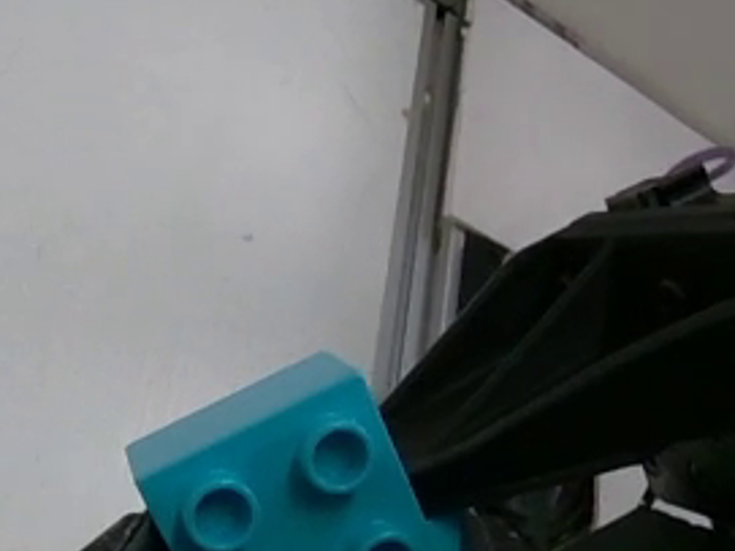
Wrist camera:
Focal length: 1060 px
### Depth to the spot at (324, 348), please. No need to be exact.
21 inches

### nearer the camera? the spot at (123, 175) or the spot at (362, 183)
The spot at (123, 175)

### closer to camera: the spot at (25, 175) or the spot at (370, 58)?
The spot at (25, 175)

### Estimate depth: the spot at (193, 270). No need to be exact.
20 inches

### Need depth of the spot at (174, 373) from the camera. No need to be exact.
19 inches

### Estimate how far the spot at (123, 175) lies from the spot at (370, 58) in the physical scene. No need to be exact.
8 inches

